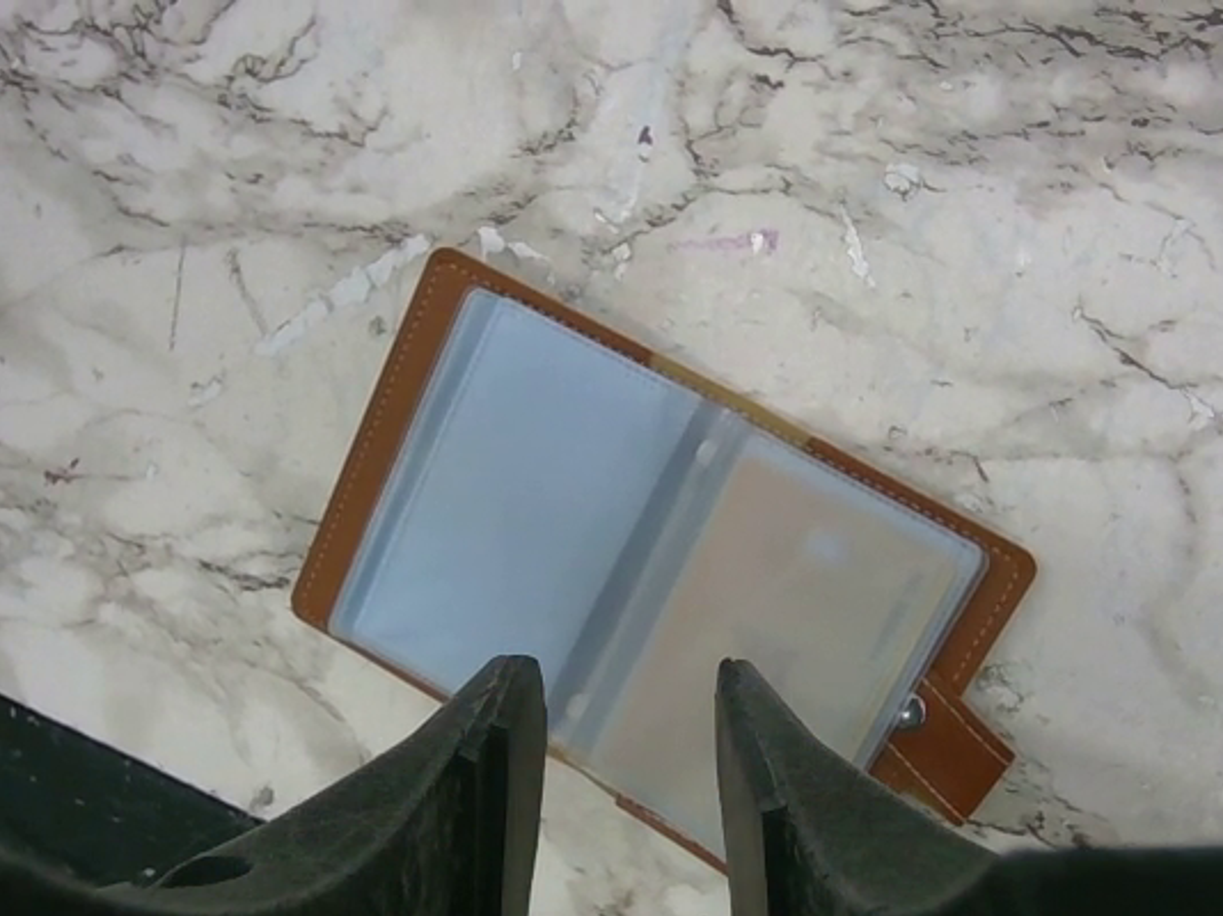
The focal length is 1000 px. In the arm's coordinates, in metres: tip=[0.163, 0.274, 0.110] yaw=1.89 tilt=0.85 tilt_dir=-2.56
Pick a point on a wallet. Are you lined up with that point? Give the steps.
Wallet: pixel (592, 516)
Going straight down, the gripper lands at: (747, 615)
Error right in the picture ≈ -0.036 m
Error up in the picture ≈ 0.024 m
Picture right, in the arm's axes = (cos(yaw), sin(yaw)) = (cos(1.89), sin(1.89)) = (-0.314, 0.949)
Picture up, in the arm's axes = (-sin(yaw), cos(yaw)) = (-0.949, -0.314)
Move = error right * picture right + error up * picture up = -0.036 * (-0.314, 0.949) + 0.024 * (-0.949, -0.314) = (-0.011, -0.042) m
New position = tip + move = (0.163, 0.274) + (-0.011, -0.042) = (0.152, 0.232) m
Distance to move = sqrt((-0.011)^2 + (-0.042)^2) = 0.043 m
Lined up (within 0.02 m)? 0.043 >= 0.02, so no
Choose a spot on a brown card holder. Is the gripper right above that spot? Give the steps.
Brown card holder: pixel (942, 761)
Going straight down, the gripper lands at: (747, 615)
Error right in the picture ≈ 0.044 m
Error up in the picture ≈ -0.032 m
Picture right, in the arm's axes = (cos(yaw), sin(yaw)) = (cos(1.89), sin(1.89)) = (-0.314, 0.949)
Picture up, in the arm's axes = (-sin(yaw), cos(yaw)) = (-0.949, -0.314)
Move = error right * picture right + error up * picture up = 0.044 * (-0.314, 0.949) + (-0.032) * (-0.949, -0.314) = (0.017, 0.052) m
New position = tip + move = (0.163, 0.274) + (0.017, 0.052) = (0.180, 0.326) m
Distance to move = sqrt(0.017^2 + 0.052^2) = 0.055 m
Lined up (within 0.02 m)? 0.055 >= 0.02, so no
